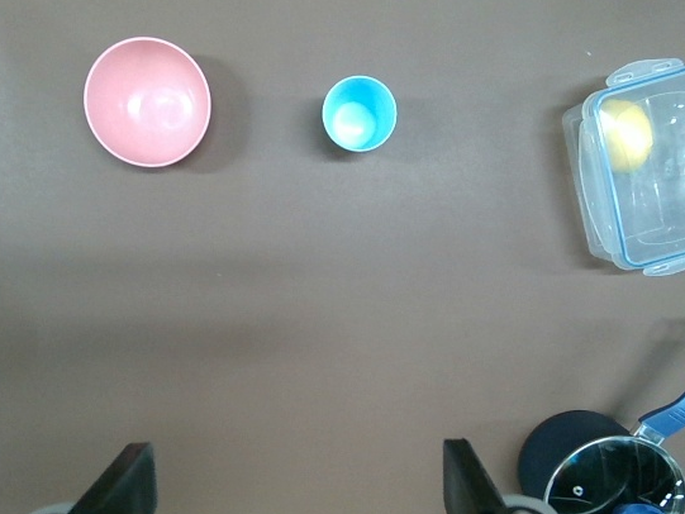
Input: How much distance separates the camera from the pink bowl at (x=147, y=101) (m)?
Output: 0.553m
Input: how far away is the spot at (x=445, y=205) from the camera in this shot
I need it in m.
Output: 0.599m
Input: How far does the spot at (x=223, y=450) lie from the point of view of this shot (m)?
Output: 0.626m
